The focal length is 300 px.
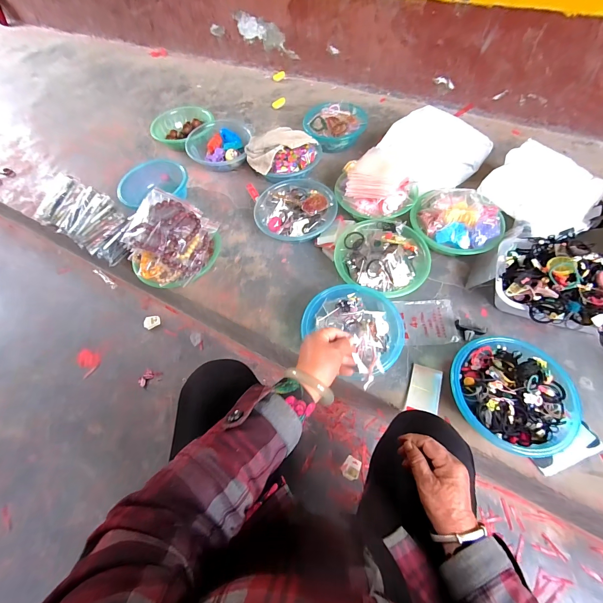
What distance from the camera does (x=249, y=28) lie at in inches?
52.34

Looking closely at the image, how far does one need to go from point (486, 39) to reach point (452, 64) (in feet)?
0.38

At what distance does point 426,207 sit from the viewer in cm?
85.3

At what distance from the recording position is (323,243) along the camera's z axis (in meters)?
0.83

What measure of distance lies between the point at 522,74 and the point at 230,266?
3.901 feet

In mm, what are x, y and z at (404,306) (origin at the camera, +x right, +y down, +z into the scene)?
(269, 13, 767)

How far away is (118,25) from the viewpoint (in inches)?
65.67

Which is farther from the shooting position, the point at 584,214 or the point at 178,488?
the point at 584,214

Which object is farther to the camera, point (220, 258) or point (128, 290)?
point (128, 290)

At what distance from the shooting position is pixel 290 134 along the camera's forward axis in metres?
0.98

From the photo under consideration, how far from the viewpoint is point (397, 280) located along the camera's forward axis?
2.422 feet

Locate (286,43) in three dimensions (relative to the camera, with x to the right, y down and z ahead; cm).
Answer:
(-6.6, -114.4, 131.2)

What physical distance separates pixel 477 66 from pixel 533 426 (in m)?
1.20

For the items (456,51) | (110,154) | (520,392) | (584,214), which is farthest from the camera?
(110,154)

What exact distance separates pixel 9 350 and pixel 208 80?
1414 millimetres

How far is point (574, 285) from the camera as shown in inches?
24.89

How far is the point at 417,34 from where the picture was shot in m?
1.08

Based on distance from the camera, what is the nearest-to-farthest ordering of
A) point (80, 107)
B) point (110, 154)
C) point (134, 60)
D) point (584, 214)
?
point (584, 214) → point (110, 154) → point (80, 107) → point (134, 60)

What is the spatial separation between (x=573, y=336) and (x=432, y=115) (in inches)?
32.02

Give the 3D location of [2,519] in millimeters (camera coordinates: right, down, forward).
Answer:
(-749, 547, 740)

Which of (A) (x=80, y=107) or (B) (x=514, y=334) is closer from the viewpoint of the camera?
(B) (x=514, y=334)

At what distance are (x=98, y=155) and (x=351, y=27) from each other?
1122mm

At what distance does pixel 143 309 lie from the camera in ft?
3.33
